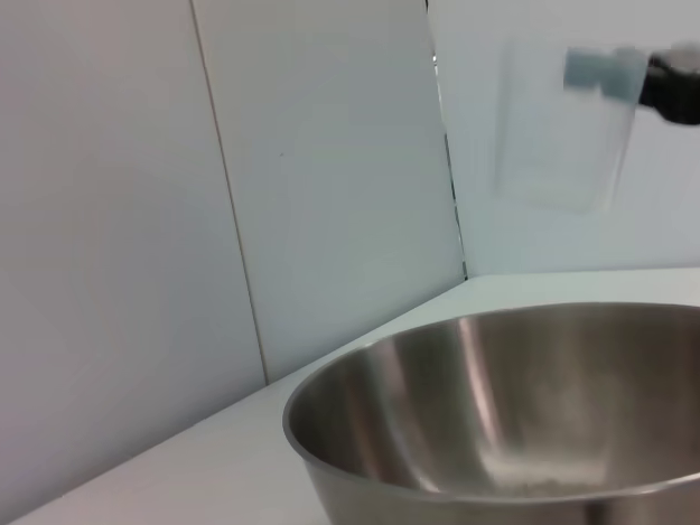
Depth reading at the bowl at column 518, row 409? Give it in cm. Just the number. 38.7
Depth reading at the spot at column 440, row 148? Give it in cm. Just the number. 86.6
Depth reading at the spot at column 375, row 415? Give it in cm. Just the number. 37.0
Depth reading at the spot at column 539, row 372? Give it in cm. Just the number. 38.7
Depth reading at the spot at column 184, row 265? Give it in cm. Just the number. 56.8
Depth reading at the spot at column 543, row 499? Give it in cm. Just the number. 19.5
